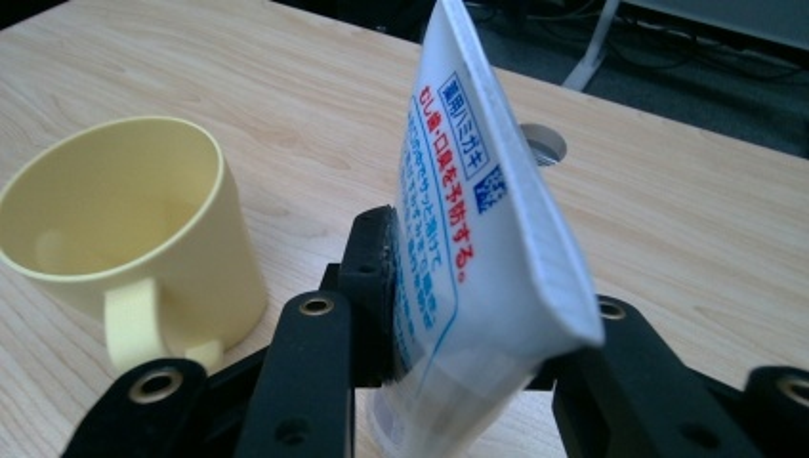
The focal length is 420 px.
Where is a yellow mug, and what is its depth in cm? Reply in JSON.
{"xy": [134, 237], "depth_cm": 22.3}
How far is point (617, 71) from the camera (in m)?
1.49
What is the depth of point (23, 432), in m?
0.20
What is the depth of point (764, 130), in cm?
129.8
